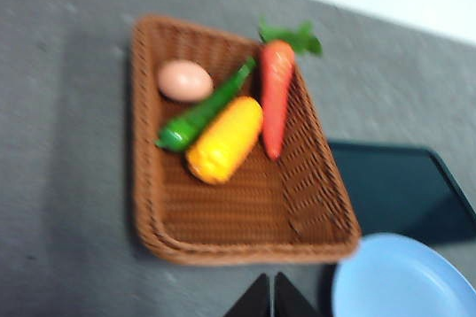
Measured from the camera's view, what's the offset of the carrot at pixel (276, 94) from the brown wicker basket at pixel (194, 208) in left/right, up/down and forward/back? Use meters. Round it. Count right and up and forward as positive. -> (0.08, 0.13, 0.08)
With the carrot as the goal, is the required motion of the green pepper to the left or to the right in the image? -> right
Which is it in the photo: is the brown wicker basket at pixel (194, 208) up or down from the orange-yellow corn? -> down
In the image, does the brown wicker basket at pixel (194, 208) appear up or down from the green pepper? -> down
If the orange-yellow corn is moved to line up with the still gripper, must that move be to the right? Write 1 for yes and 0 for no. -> 1
